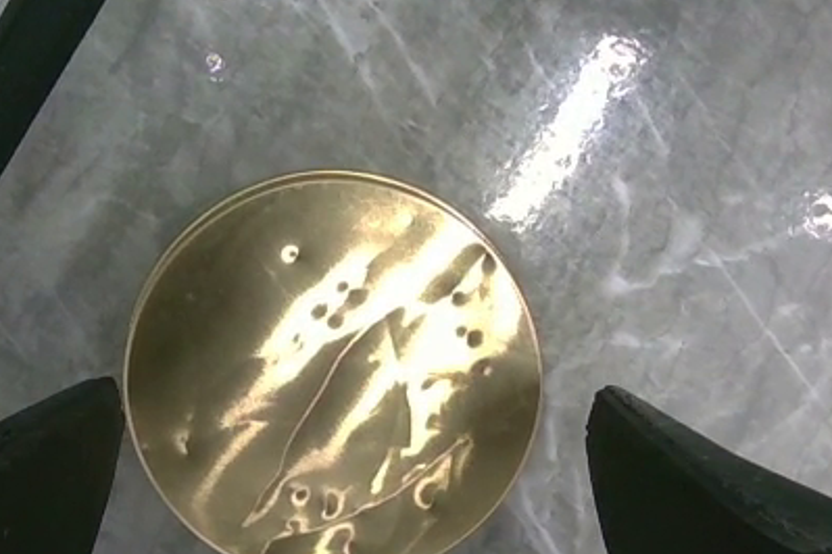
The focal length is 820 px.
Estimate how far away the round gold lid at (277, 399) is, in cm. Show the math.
Real size ≈ 8.1 cm
Opposite edges: (140, 454), (523, 301)
Apparent size = sqrt((523 - 140)^2 + (454 - 301)^2) = 412 px
Distance = focal length * real size / apparent size = 820 * 8.1 / 412 = 16.1 cm
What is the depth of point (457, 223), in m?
0.16
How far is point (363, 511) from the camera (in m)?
0.17
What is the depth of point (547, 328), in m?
0.17
